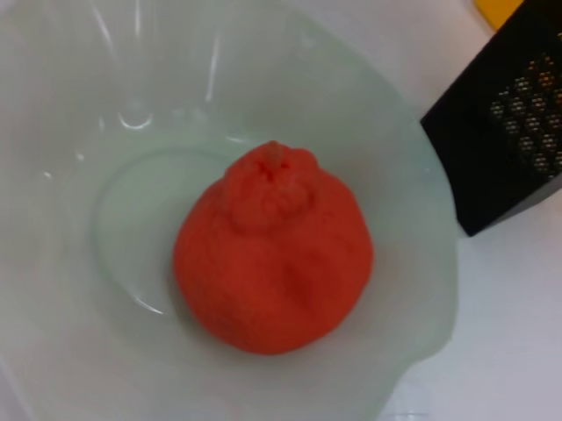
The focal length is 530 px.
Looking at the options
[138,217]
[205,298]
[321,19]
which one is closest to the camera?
[205,298]

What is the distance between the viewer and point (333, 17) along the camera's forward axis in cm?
35.8

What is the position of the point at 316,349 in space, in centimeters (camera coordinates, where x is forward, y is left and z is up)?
(22.2, -1.7, -5.7)

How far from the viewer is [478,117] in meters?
0.273

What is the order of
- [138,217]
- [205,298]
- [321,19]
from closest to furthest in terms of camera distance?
[205,298]
[138,217]
[321,19]

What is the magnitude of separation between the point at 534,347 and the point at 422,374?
0.238 ft

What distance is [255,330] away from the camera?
19.9 cm

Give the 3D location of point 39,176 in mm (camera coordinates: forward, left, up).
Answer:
(240, 104, 16)

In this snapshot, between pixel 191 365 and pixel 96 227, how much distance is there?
0.242 feet

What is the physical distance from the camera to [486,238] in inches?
12.24

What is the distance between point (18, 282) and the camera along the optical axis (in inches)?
8.51

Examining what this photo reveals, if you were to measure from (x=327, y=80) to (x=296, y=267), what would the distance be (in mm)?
126

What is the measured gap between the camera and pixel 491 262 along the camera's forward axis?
30.4 centimetres

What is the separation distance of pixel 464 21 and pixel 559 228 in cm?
16.9

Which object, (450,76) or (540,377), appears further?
(450,76)

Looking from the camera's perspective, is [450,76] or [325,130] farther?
[450,76]

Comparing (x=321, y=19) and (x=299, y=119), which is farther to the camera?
(x=321, y=19)

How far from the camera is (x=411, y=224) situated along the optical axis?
9.94 inches

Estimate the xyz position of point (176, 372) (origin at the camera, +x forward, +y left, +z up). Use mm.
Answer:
(220, 40, -65)

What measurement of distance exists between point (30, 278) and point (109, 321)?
0.118 feet

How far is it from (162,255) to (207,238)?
1.98 inches

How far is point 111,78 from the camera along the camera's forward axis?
0.856ft

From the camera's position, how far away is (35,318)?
0.212m
